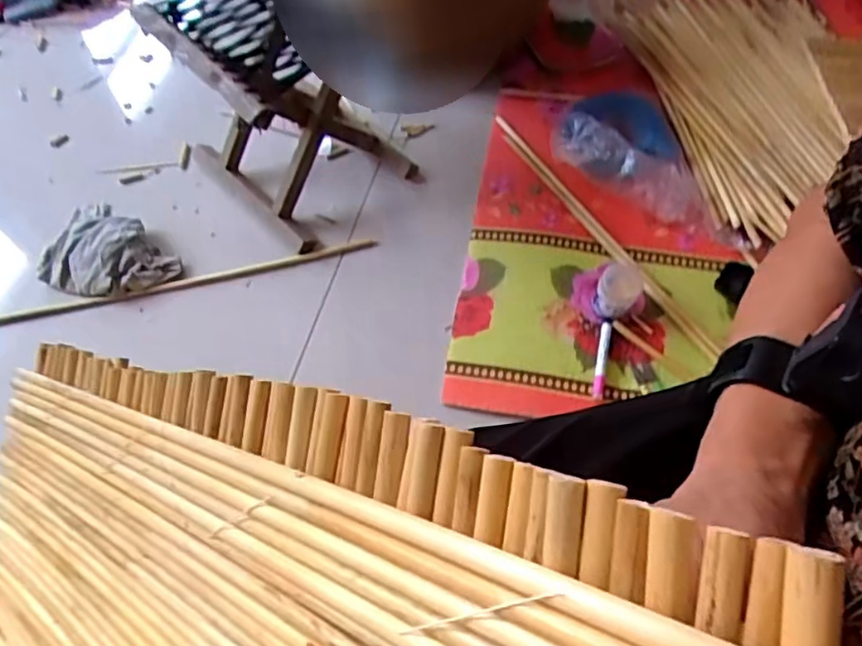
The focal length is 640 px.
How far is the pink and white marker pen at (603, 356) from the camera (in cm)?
78.9
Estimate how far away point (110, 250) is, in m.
0.850
